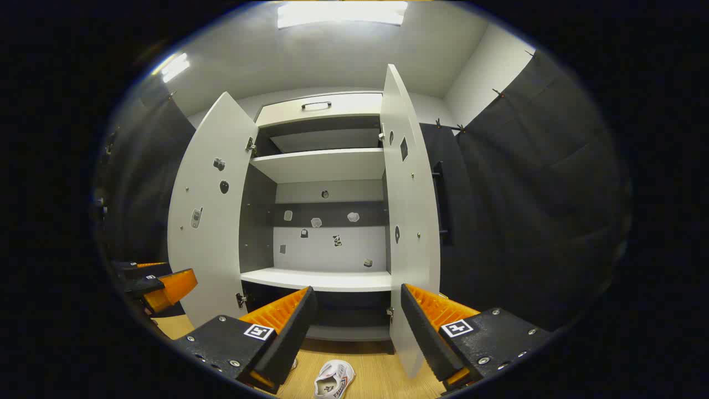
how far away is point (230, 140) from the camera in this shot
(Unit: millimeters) roughly 412 millimeters
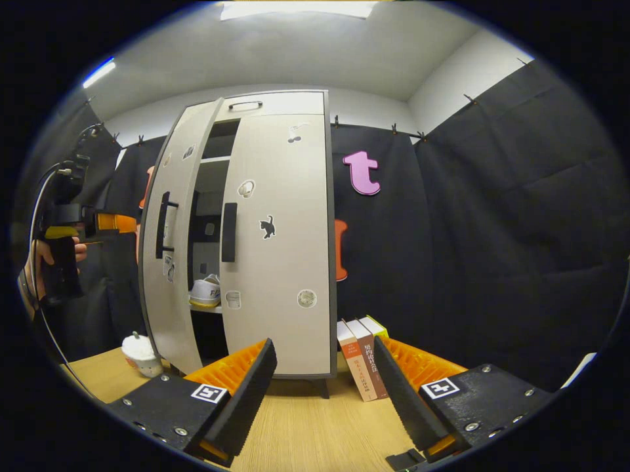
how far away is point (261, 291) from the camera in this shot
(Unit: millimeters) roughly 444 millimeters
